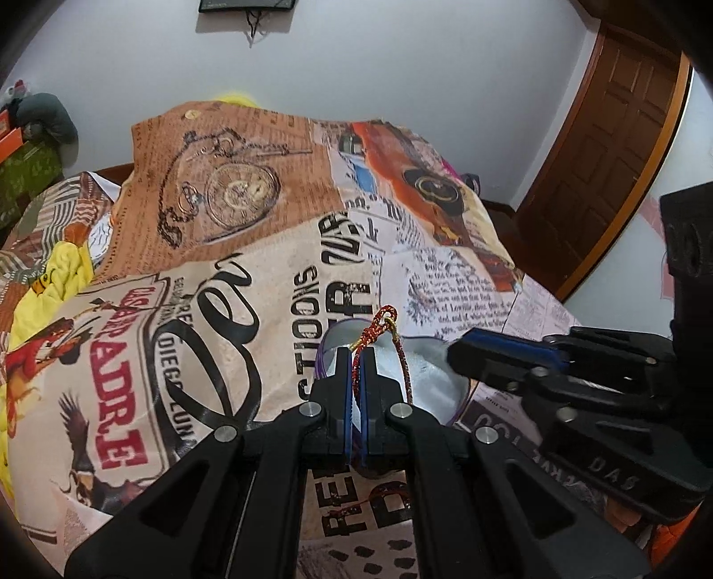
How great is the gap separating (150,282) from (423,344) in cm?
33.3

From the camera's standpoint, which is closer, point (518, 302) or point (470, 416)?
point (470, 416)

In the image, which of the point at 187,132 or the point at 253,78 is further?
the point at 253,78

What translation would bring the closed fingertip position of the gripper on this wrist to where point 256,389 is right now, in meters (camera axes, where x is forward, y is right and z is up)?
(0.037, -0.068, -0.035)

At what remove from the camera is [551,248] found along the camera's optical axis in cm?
164.7

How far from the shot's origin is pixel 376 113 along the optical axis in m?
1.200

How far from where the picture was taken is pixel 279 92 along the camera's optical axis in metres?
0.985

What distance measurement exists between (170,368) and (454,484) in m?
0.182

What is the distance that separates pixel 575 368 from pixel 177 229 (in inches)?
18.45

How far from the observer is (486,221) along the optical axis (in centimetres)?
61.7

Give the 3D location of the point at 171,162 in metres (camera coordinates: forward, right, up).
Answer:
(0.346, -0.310, 0.208)

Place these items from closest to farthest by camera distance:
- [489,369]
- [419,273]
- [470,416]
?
1. [489,369]
2. [470,416]
3. [419,273]

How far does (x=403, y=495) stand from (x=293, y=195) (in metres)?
0.402

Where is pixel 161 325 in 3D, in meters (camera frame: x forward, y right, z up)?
(0.163, -0.144, -0.028)

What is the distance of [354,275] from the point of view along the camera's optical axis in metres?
0.237

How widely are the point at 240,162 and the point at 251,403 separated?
412mm

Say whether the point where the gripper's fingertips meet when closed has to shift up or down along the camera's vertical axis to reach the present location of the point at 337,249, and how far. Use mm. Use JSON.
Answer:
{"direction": "up", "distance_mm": 71}

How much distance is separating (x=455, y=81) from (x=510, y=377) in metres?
1.604

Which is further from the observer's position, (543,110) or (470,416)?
(543,110)

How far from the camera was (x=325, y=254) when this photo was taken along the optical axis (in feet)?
0.823

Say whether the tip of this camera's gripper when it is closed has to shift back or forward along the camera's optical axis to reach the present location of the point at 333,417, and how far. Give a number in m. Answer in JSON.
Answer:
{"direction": "back", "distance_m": 0.052}

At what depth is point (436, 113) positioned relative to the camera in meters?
1.257

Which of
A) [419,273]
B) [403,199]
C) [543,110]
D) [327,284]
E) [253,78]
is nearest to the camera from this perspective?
[327,284]

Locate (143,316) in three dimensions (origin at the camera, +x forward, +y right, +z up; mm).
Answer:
(174, -175, -25)

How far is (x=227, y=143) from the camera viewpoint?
401 millimetres

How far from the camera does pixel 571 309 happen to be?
1007mm

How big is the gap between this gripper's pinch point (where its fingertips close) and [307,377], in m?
0.064
